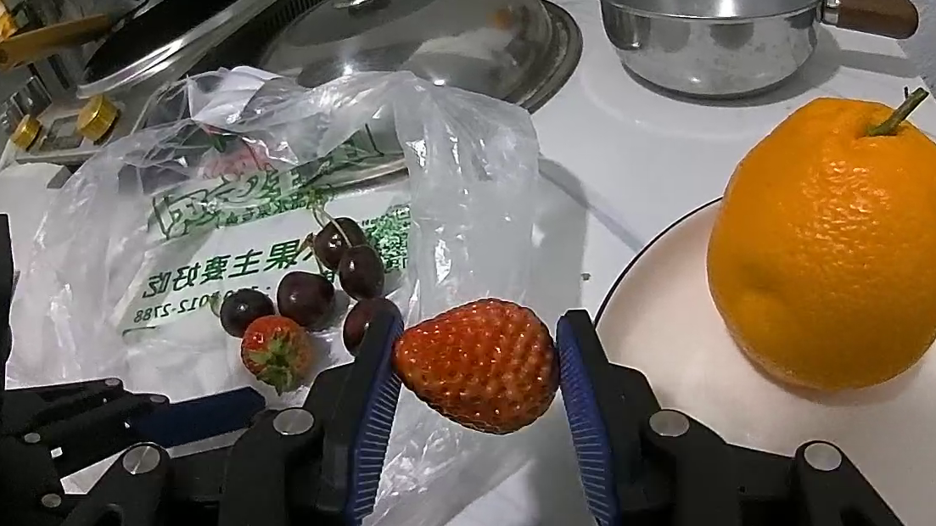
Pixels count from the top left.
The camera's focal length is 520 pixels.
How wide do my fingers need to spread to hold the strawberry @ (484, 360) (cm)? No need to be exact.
approximately 3 centimeters
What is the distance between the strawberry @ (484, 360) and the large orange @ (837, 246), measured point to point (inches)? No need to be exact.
approximately 4 inches
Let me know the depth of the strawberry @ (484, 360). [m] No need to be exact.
approximately 0.11 meters
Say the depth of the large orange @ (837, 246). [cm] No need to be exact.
approximately 11 centimeters
